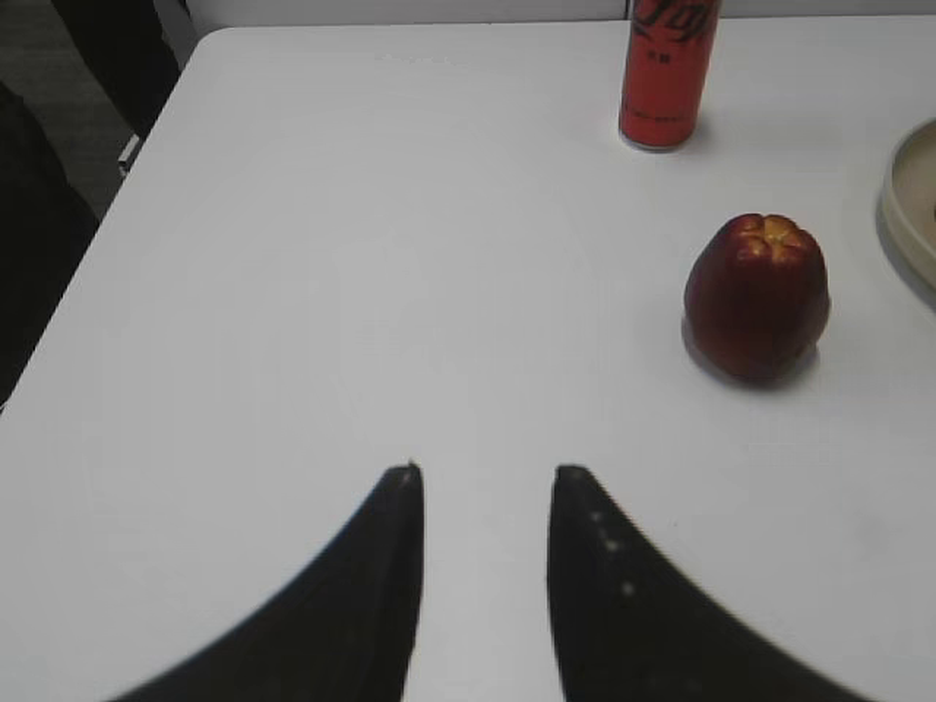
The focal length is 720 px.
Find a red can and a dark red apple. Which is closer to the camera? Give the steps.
Red can: pixel (667, 75), depth: about 46.6 cm
Dark red apple: pixel (756, 299), depth: about 34.1 cm
Compare the depths: 34.1 < 46.6
Answer: dark red apple
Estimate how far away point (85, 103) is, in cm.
194.2
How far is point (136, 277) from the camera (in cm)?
44.0
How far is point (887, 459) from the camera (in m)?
0.357
